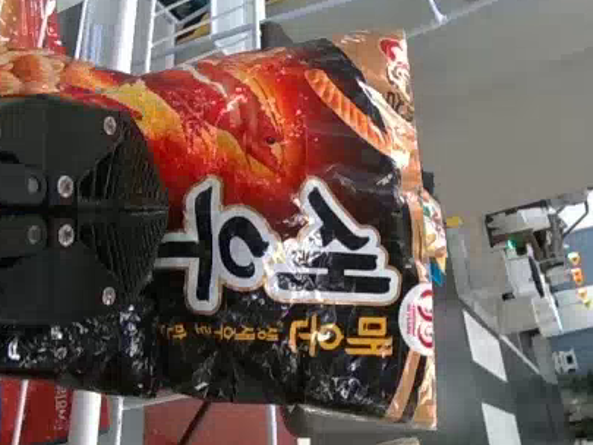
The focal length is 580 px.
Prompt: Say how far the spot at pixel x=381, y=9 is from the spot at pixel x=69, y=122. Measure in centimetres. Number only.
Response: 163.5

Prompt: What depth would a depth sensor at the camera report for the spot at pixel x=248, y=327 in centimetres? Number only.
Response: 18.8

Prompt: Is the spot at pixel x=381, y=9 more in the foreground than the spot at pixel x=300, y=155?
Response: No.

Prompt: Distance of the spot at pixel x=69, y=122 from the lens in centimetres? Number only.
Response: 13.2

